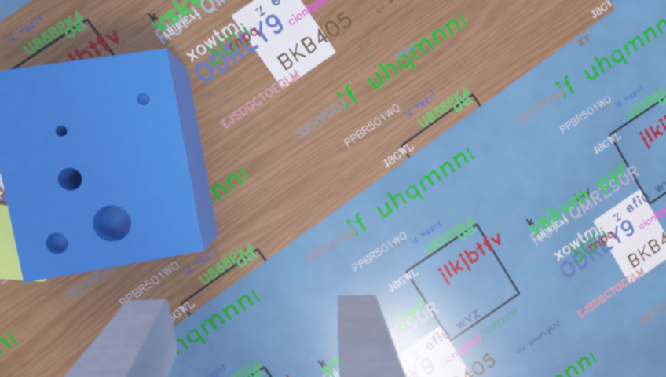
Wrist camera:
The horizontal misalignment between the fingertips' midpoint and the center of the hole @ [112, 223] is 103 mm.
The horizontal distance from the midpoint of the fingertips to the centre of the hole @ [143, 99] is 107 mm.
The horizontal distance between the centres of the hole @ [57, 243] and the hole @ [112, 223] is 35 mm.
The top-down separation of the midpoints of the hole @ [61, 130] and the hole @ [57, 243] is 69 mm.
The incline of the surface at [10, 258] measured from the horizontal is 0 deg.
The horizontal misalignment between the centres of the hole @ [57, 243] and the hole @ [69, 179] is 40 mm.
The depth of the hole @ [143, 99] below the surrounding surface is 4 mm.
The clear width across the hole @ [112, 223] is 23 mm.
